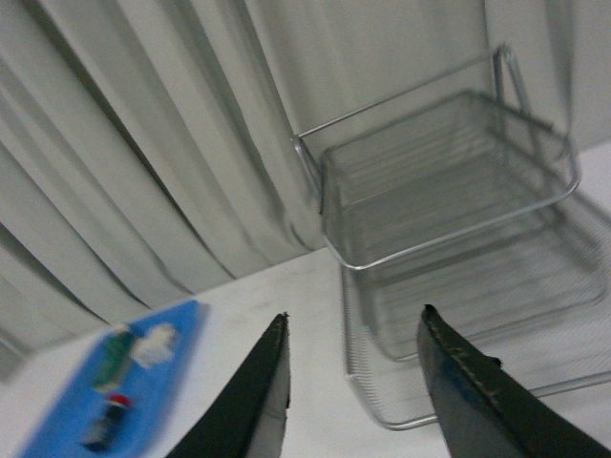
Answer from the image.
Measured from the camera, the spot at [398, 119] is 26.3 inches away.
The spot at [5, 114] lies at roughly 22.4 inches from the camera.
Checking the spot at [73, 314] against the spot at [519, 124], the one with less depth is the spot at [519, 124].
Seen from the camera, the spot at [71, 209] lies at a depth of 27.2 inches.
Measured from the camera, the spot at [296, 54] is 22.8 inches away.
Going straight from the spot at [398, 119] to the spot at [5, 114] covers 24.6 inches.
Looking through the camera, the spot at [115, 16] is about 20.5 inches away.
